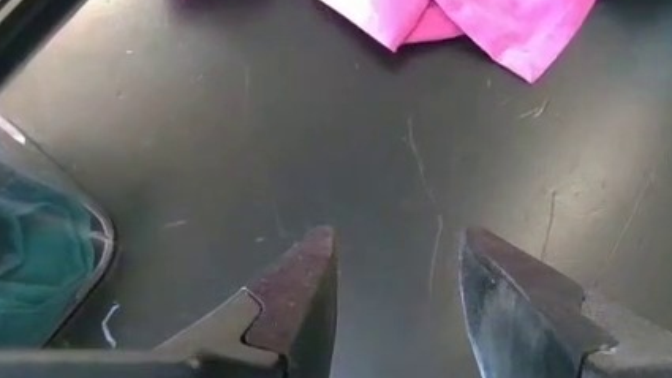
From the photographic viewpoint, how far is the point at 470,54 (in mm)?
287

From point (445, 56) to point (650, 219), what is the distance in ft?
0.453

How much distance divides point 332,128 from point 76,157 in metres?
0.159

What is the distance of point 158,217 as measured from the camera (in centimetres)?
29.8

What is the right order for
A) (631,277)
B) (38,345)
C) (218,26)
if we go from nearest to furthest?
(631,277)
(38,345)
(218,26)

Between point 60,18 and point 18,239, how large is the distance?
0.164 m

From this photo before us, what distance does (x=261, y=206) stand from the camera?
0.289 metres

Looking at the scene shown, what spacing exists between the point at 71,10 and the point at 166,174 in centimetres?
14.2

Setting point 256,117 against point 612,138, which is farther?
point 256,117

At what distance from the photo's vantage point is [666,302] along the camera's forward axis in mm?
241

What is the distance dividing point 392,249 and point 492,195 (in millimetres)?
60

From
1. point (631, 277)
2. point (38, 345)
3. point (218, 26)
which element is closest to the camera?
point (631, 277)

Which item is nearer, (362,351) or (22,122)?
(362,351)

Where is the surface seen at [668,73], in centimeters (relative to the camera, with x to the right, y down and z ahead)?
(18.0, -6.2, 26.5)

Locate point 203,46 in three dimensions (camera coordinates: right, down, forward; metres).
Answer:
(-0.083, -0.089, 0.320)

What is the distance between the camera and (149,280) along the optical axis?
29.0cm

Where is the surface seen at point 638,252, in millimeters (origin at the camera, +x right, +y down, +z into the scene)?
(150, 31, 248)

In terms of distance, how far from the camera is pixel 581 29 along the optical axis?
27.9 centimetres

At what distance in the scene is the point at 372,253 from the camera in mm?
272

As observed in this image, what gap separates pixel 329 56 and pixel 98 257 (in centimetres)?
17.3

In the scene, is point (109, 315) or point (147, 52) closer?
point (109, 315)

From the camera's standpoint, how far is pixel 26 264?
0.865 feet

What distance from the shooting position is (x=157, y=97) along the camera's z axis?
0.317 meters
